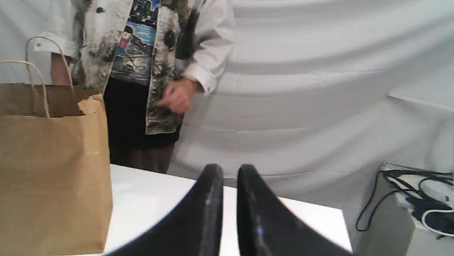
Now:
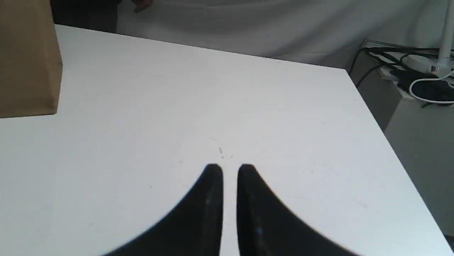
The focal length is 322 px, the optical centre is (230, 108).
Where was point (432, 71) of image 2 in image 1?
[447, 201]
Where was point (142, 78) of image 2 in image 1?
hidden
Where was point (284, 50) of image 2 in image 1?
[307, 169]
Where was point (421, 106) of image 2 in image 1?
[436, 238]
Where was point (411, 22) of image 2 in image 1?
[428, 147]
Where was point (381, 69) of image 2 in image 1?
[396, 195]
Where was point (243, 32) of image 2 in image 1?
[267, 153]
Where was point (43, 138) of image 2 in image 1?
out of view
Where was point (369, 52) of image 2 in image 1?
[386, 176]
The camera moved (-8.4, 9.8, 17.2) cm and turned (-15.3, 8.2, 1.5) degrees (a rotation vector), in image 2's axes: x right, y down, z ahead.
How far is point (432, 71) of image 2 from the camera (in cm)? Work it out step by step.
Match in image 1: (447, 201)
Lens distortion: small
With the camera's turn undone = (447, 201) rotated by (15.3, -8.2, -1.5) degrees = (380, 104)
Disparity in x = 380 - 432 = -52 px
Pixels from centre = 380 - 230 = 150 px
Depth = (focal length * move right - pixels from centre * move ahead) / disparity = (322 * (-8.4) - 150 * 17.2) / (-52) = (-2704.8 - 2580) / (-52) = -5284.8 / (-52) = 101.6 cm
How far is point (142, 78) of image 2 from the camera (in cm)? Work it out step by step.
Match in image 1: hidden, so can't triangulate
Depth by eye ≈ 51.9 cm
